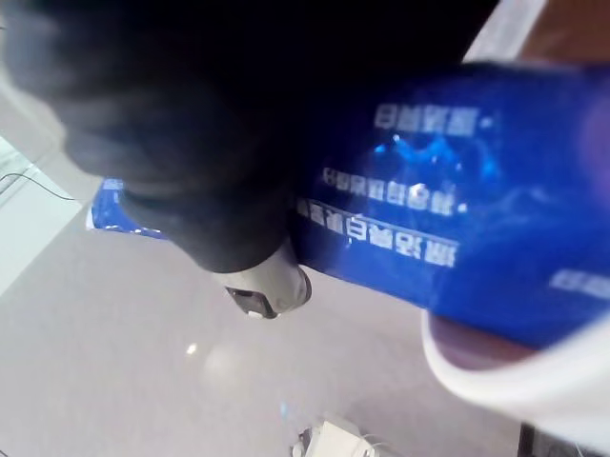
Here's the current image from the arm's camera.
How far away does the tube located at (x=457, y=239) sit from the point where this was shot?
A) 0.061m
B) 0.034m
A
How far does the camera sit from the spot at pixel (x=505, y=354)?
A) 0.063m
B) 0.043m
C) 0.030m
A
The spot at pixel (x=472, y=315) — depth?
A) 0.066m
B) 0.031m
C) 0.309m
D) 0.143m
A
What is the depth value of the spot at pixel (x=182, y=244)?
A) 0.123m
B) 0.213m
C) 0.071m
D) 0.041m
C
